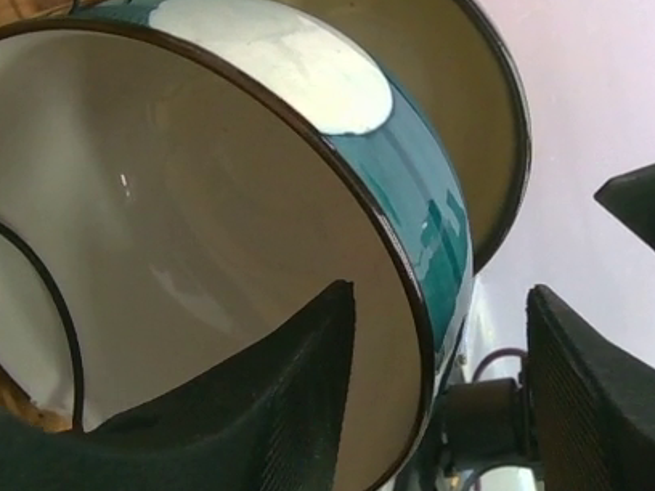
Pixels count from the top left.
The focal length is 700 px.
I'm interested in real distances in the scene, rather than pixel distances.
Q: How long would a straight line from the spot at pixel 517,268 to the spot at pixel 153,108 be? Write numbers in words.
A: Sixty-eight centimetres.
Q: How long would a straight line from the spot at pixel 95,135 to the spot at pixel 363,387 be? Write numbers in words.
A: Nine centimetres.
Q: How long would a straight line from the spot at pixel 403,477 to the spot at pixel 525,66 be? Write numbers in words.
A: Forty-four centimetres.
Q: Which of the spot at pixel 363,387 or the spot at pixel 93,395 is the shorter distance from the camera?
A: The spot at pixel 363,387.
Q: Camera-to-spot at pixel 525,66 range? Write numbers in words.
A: Sixty-nine centimetres.
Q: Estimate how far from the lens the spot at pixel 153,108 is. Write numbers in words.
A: Seventeen centimetres.
